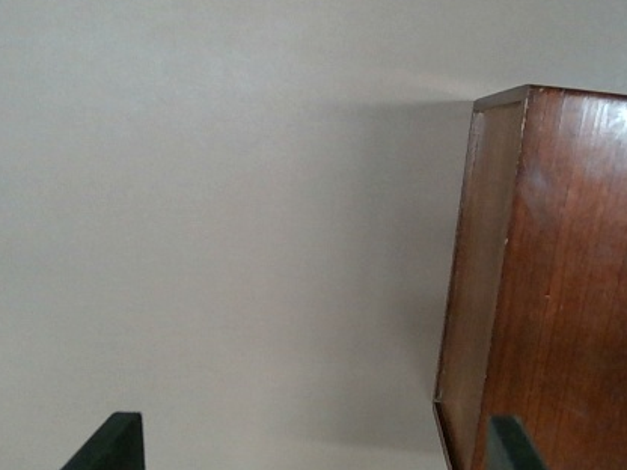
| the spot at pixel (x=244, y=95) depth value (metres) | 0.63 |
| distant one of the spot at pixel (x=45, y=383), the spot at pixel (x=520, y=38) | spot at pixel (x=45, y=383) |
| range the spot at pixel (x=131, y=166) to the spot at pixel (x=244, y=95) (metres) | 0.15 |
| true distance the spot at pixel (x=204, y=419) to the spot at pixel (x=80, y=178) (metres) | 0.31 |
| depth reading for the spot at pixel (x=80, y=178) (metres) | 0.66 |
